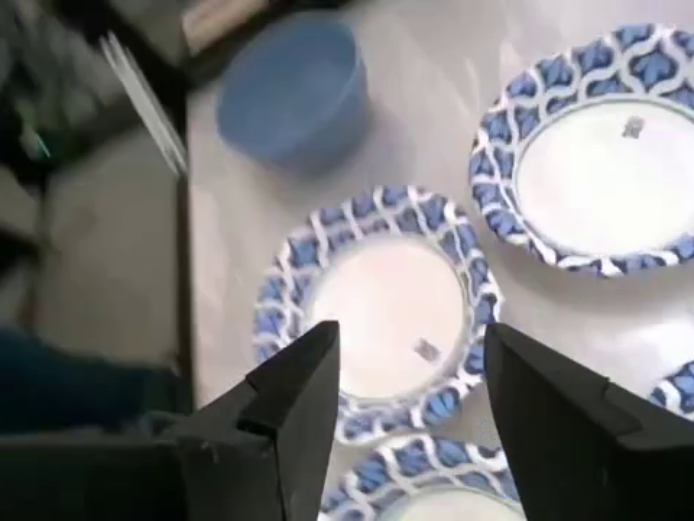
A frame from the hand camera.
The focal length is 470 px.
camera-to-spot at pixel <431, 230> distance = 36.3cm
viewer distance to the spot at pixel <499, 363> = 9.3cm
camera-to-spot at pixel <673, 148> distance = 32.6cm
depth to the spot at pixel <690, 209> = 30.1cm
the spot at pixel <207, 113> depth value = 60.0cm
